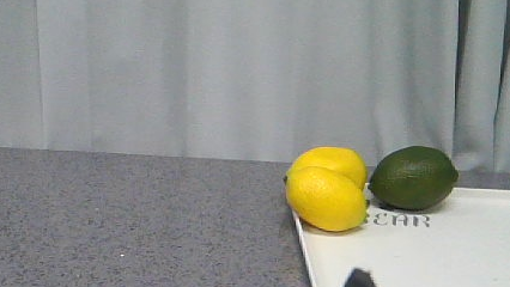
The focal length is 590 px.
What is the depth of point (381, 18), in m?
0.687
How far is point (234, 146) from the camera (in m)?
0.763
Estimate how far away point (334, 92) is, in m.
0.729
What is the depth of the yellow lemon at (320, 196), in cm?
55.6
